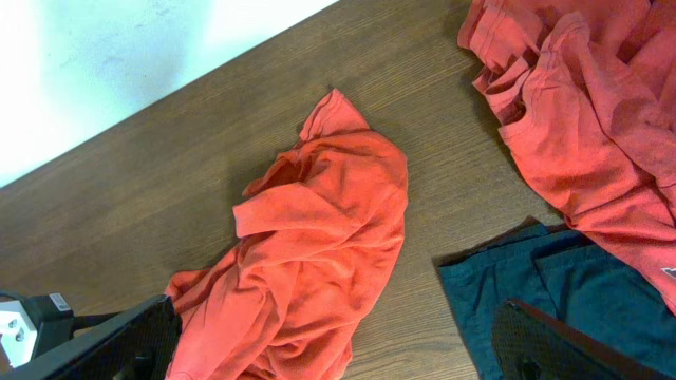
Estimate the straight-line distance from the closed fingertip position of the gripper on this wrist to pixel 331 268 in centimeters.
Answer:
26.7

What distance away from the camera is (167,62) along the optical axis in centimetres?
41.5

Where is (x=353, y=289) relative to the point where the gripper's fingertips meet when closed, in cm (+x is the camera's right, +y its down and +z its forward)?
(1.9, 7.0, 26.4)

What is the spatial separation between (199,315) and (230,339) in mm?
46

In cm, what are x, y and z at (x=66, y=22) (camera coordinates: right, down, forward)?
(-24.8, -15.3, 31.2)

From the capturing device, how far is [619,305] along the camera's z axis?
307 mm

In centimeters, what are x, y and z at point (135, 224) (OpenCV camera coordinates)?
(-27.9, 4.9, 47.7)

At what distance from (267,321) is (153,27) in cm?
33.3

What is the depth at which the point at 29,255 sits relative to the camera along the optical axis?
52.5 centimetres

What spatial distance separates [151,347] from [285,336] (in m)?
0.299

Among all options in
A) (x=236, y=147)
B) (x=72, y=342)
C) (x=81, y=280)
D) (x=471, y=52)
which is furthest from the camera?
(x=81, y=280)

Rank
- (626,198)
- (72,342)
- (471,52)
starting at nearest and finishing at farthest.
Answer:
(72,342) → (626,198) → (471,52)

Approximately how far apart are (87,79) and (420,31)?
1.274 ft

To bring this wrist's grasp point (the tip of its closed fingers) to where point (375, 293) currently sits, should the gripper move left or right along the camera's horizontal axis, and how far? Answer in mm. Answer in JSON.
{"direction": "right", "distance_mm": 43}

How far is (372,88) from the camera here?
402mm

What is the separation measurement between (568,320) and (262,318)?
11.94 inches

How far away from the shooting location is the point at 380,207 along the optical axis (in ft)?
1.157

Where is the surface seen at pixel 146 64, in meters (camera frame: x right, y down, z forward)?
(-0.224, -0.147, 0.403)

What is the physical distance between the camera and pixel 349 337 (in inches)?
13.87

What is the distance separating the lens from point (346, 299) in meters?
0.355

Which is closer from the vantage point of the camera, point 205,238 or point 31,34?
point 31,34

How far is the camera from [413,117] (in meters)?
0.387

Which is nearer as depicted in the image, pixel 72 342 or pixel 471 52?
pixel 72 342

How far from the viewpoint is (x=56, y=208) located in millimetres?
517

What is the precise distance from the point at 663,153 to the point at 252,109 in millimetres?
421

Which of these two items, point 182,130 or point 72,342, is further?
point 182,130

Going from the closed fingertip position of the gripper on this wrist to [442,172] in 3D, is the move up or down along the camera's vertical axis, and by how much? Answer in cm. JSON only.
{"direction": "up", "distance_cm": 5.3}
